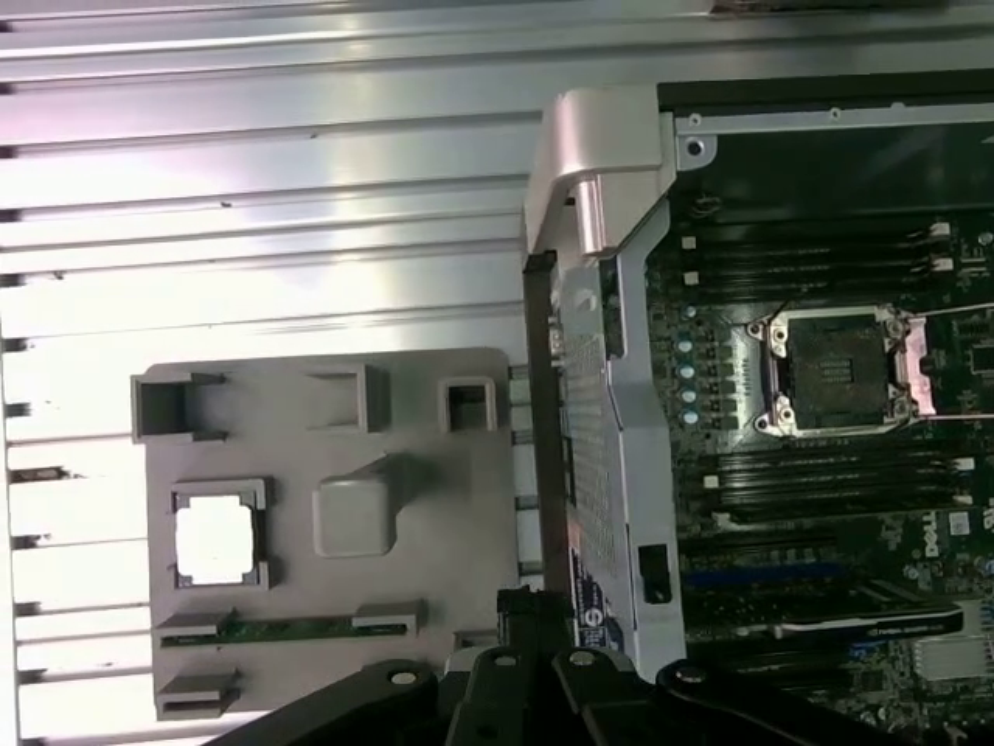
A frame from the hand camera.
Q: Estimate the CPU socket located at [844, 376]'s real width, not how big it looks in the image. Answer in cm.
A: 9.0 cm
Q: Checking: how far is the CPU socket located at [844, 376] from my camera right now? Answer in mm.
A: 360 mm
